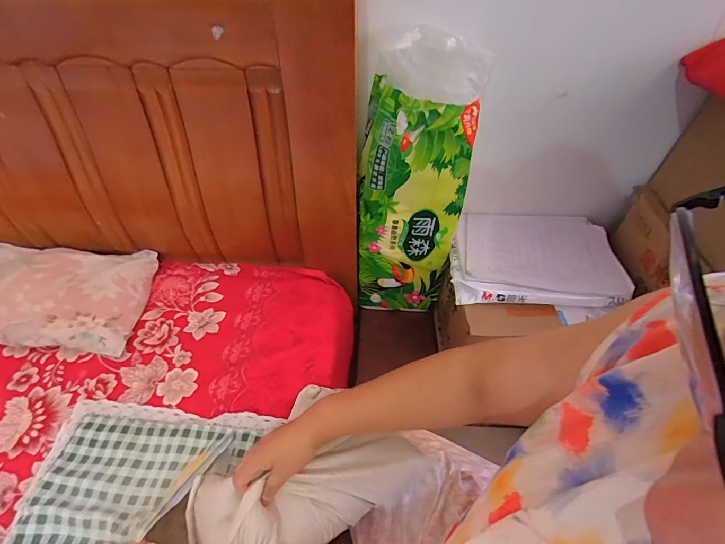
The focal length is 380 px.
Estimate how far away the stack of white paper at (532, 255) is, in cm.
79.8
